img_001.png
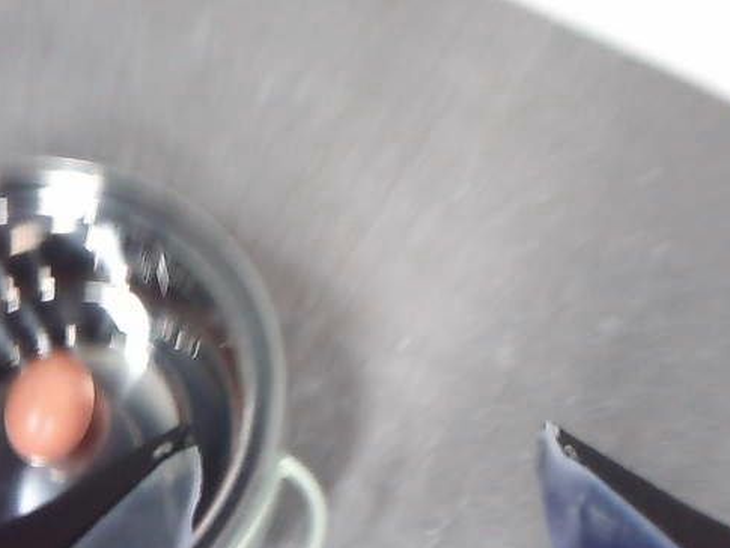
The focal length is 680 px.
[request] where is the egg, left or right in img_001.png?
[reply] left
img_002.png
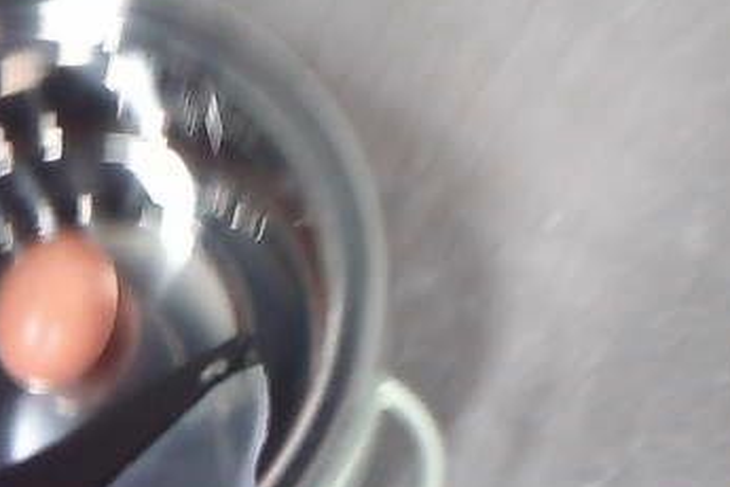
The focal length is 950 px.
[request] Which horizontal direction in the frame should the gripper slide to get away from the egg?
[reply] right
